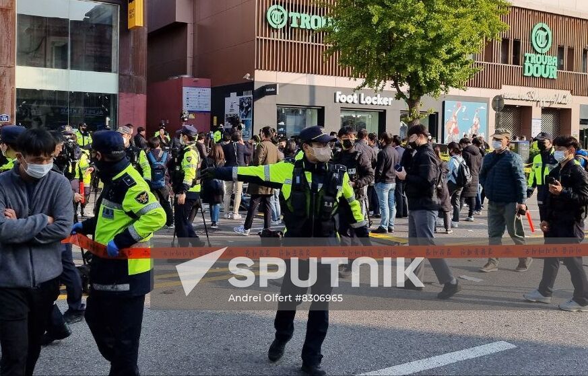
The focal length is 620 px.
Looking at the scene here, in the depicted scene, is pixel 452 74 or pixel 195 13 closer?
pixel 452 74

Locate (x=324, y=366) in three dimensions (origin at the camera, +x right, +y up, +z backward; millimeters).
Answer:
(247, -1461, -5094)

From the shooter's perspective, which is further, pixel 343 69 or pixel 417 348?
pixel 343 69

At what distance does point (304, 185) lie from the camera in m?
5.05

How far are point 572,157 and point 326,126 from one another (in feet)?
73.4

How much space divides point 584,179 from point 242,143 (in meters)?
8.66

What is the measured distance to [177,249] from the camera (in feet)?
21.1

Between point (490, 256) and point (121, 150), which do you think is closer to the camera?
point (121, 150)

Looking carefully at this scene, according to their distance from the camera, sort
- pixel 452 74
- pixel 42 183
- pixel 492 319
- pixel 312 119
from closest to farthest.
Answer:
pixel 42 183 → pixel 492 319 → pixel 452 74 → pixel 312 119

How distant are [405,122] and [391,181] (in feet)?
63.0

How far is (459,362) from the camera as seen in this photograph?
17.2 feet

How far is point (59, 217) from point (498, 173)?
6353mm

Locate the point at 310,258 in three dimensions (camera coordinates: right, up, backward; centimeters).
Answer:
(14, -59, -517)

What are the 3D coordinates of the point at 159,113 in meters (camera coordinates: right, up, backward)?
(-7.06, 3.92, -32.72)

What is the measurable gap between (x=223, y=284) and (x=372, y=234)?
483 centimetres

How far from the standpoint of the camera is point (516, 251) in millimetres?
7672

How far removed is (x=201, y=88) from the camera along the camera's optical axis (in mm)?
30734

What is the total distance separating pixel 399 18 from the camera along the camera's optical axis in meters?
20.9

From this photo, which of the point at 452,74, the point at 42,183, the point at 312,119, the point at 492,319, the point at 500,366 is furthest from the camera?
the point at 312,119

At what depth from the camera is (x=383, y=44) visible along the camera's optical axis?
2203cm

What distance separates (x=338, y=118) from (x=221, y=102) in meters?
5.63

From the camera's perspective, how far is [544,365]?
521cm

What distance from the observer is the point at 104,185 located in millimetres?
4336
